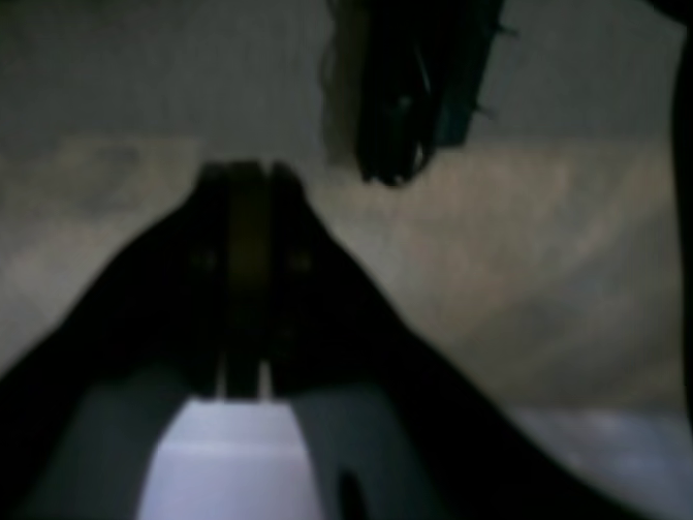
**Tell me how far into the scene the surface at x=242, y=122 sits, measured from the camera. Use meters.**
0.618

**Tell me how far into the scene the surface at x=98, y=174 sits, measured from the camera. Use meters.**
0.641

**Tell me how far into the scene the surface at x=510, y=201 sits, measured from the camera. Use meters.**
0.744

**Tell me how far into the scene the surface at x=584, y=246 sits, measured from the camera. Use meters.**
0.812

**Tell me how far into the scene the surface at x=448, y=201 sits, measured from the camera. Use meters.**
0.733

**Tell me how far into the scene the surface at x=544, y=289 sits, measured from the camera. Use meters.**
0.865

